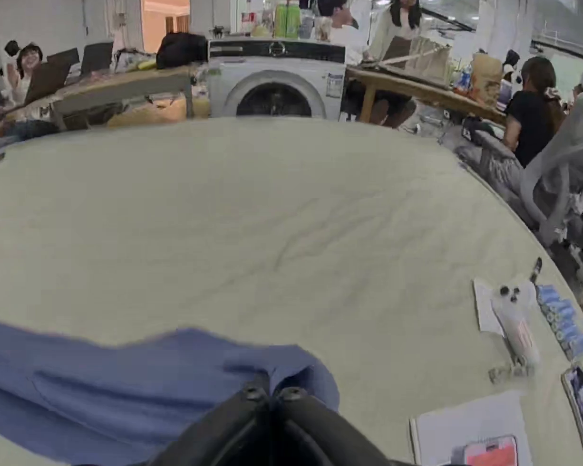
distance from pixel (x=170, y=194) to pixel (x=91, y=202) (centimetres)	15.9
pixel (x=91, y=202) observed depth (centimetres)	40.3
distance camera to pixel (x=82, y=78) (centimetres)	94.7
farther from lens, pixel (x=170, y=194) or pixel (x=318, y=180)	pixel (x=318, y=180)
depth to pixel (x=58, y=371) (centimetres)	15.6
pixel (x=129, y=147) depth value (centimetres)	61.6
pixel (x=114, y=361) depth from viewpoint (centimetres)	18.2
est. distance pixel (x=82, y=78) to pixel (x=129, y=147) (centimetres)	89.9
